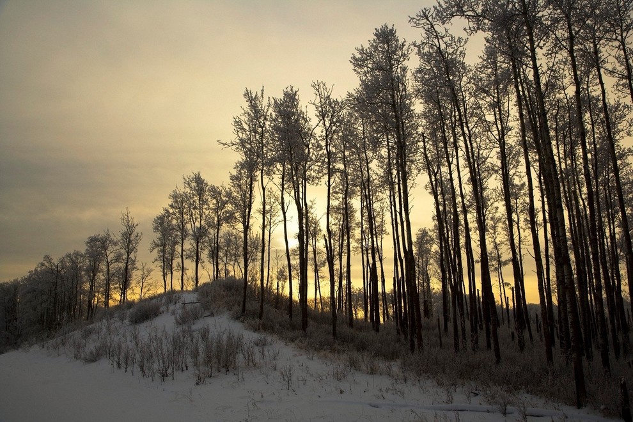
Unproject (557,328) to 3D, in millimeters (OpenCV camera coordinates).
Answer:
(12031, 5896, 17047)

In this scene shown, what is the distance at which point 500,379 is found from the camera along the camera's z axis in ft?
27.4

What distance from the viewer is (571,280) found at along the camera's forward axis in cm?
720

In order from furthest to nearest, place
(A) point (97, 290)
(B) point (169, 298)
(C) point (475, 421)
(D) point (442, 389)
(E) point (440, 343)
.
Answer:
(A) point (97, 290), (B) point (169, 298), (E) point (440, 343), (D) point (442, 389), (C) point (475, 421)

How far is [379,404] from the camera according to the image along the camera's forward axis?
7.04 m

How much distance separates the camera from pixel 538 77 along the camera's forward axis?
303 inches

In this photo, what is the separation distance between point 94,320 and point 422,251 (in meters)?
28.2

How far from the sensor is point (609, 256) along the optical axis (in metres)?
18.8

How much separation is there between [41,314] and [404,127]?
59256mm

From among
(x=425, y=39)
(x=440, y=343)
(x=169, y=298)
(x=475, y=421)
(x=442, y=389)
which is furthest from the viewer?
(x=169, y=298)

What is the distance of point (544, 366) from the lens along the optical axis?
31.4 ft

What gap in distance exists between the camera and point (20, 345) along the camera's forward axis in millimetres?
19766

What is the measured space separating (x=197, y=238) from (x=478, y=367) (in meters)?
24.6

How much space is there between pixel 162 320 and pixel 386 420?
48.7ft

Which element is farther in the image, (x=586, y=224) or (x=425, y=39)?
(x=586, y=224)

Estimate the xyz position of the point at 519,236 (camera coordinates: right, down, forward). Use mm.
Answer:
(12982, 1615, 21812)

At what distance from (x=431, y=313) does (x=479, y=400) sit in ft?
91.7

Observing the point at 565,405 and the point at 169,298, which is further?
the point at 169,298

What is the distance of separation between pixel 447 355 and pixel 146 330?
13.2 m

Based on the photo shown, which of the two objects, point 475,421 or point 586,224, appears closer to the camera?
point 475,421

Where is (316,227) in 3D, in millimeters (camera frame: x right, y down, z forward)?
(26, 1395, 28078)

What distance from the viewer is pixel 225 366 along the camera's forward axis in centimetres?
996

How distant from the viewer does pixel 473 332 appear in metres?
13.9
